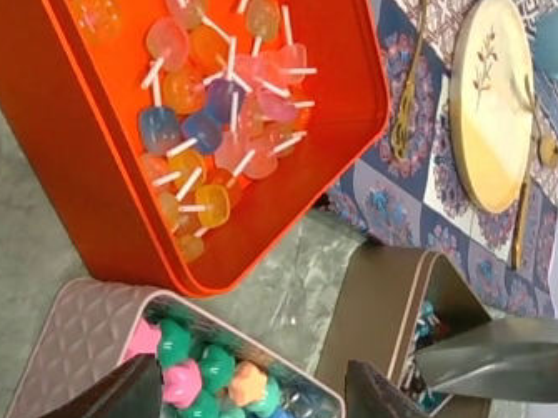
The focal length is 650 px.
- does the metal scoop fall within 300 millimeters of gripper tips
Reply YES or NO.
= NO
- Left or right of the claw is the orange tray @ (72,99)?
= left
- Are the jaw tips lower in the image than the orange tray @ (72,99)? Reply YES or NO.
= YES
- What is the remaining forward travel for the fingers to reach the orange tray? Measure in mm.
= 104
